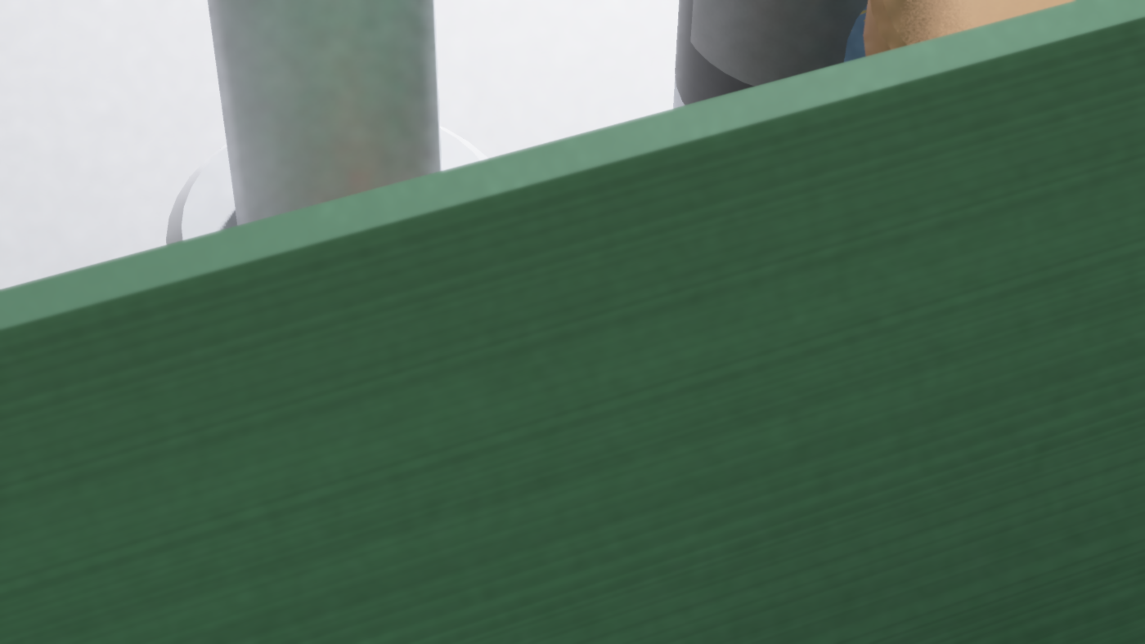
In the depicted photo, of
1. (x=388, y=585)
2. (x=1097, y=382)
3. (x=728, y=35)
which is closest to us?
(x=388, y=585)

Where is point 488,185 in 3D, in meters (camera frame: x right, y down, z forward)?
(-0.010, -0.017, 0.294)

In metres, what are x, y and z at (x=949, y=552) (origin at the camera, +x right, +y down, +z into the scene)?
(0.063, 0.039, 0.398)

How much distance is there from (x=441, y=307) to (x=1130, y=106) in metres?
0.102

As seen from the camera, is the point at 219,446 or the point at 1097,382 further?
the point at 1097,382

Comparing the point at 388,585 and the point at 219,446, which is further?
the point at 388,585

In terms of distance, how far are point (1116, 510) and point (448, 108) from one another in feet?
0.869

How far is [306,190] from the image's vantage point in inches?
20.10

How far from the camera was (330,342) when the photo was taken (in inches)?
11.86

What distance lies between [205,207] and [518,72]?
0.384 ft

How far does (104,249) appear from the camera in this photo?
23.21 inches

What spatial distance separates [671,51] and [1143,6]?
0.328 m

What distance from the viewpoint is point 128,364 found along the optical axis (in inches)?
11.42

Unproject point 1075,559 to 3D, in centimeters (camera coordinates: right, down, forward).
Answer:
(8.8, 4.2, 41.7)

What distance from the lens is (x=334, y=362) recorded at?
304 mm

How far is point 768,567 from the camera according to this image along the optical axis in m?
0.380

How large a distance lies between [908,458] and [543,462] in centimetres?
6.7

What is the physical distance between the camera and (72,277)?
0.283 m

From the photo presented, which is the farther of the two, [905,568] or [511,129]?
[511,129]

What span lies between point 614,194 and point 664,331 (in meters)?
0.031

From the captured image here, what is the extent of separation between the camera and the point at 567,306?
0.314 m

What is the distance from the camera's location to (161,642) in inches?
13.09

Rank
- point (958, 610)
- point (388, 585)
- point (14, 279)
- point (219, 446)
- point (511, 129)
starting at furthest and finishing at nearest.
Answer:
point (511, 129), point (14, 279), point (958, 610), point (388, 585), point (219, 446)
